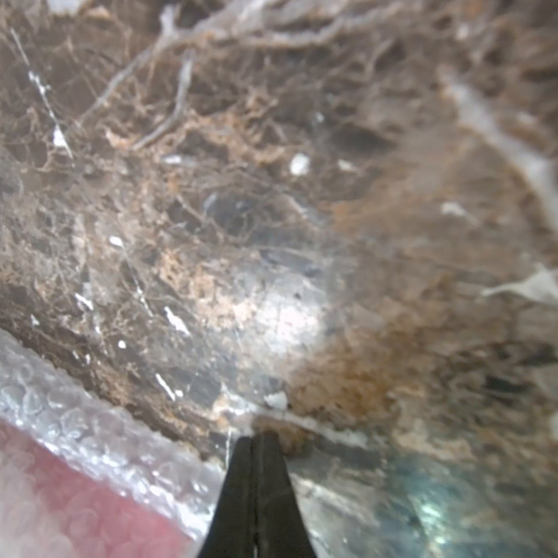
Q: How close are the fingertips to the bubble wrap @ column 13, row 384, distance-wise? Give it in inches.
A: 4.6 inches
